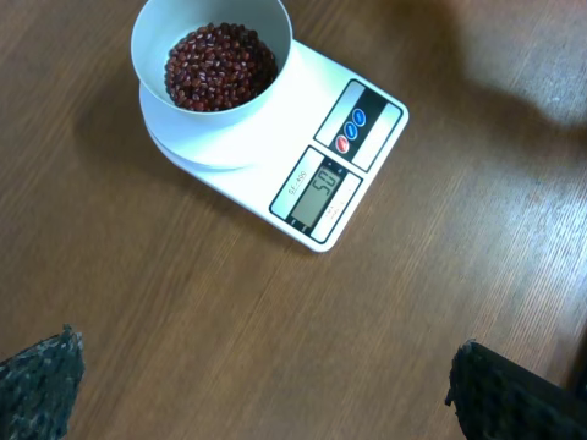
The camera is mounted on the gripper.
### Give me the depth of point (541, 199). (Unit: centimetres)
36.0 cm.

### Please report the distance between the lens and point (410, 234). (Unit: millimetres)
352 mm.

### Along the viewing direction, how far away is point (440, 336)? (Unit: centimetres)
33.5 cm.

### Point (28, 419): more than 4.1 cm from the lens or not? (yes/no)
Yes.

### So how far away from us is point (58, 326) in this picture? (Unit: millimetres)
331 mm.

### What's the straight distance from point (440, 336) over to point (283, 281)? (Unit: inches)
5.5 in.

